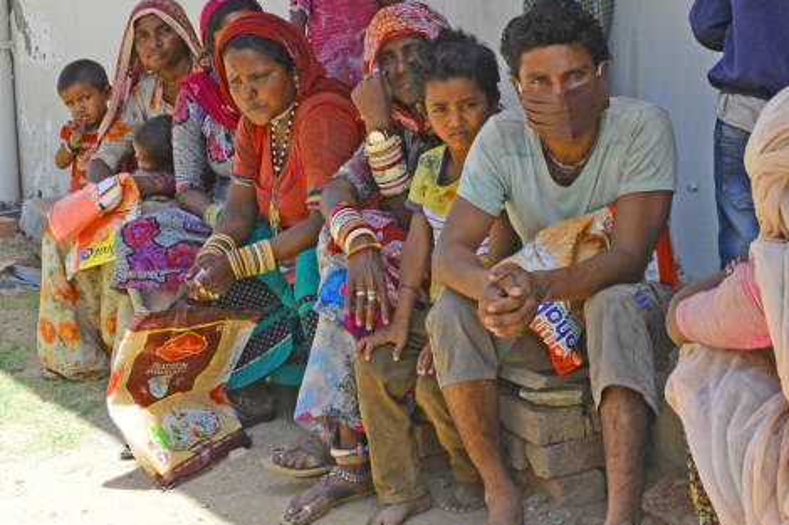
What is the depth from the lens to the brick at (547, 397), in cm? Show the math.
Edge pixels: (519, 397), (585, 397)
Actual span parallel to the image plane ~ 18.5 cm
Span in the image = 585 - 519 = 66 px
Focal length ~ 1450 px
Depth = focal length * actual span / span in the image = 1450 * 18.5 / 66 = 406.4 cm
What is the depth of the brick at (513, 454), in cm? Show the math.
Edge pixels: (511, 433), (519, 471)
Actual span parallel to the image plane ~ 11.4 cm
Span in the image = sqrt((519 - 511)**2 + (471 - 433)**2) = 39 px
Depth = focal length * actual span / span in the image = 1450 * 11.4 / 39 = 423.8 cm
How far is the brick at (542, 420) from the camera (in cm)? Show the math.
Edge pixels: (498, 416), (597, 429)
Actual span parallel to the image plane ~ 28.0 cm
Span in the image = sqrt((597 - 498)**2 + (429 - 416)**2) = 100 px
Depth = focal length * actual span / span in the image = 1450 * 28.0 / 100 = 406.0 cm
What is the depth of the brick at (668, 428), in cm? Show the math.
Edge pixels: (663, 391), (658, 472)
Actual span parallel to the image plane ~ 22.9 cm
Span in the image = sqrt((663 - 658)**2 + (472 - 391)**2) = 81 px
Depth = focal length * actual span / span in the image = 1450 * 22.9 / 81 = 409.9 cm
